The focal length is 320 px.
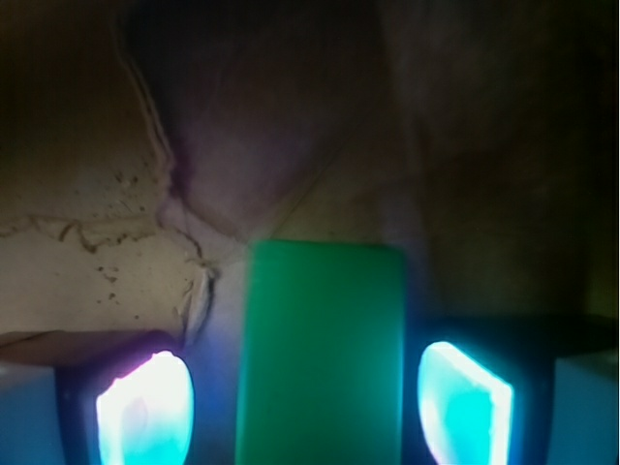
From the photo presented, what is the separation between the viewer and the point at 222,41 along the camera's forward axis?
0.090m

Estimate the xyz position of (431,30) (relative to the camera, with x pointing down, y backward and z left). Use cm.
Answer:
(-6.3, -9.2, -4.1)

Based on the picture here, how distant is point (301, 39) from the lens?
9.1cm

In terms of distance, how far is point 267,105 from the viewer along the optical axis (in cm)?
9.0

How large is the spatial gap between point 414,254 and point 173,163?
73 millimetres

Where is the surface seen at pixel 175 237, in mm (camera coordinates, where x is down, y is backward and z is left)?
(0, -88, 33)

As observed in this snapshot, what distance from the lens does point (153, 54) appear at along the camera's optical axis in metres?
0.089

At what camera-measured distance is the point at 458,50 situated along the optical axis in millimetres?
93

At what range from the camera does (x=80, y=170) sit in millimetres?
87

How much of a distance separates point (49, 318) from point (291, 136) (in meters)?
0.086

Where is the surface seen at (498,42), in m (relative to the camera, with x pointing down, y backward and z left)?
(-0.061, -0.093, -0.064)

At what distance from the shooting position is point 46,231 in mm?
86

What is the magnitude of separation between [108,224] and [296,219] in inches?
2.07

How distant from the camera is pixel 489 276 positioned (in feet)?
0.300

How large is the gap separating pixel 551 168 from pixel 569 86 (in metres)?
0.029

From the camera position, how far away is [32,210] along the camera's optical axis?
0.086 meters

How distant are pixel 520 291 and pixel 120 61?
136mm

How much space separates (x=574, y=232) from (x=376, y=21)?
0.292 ft
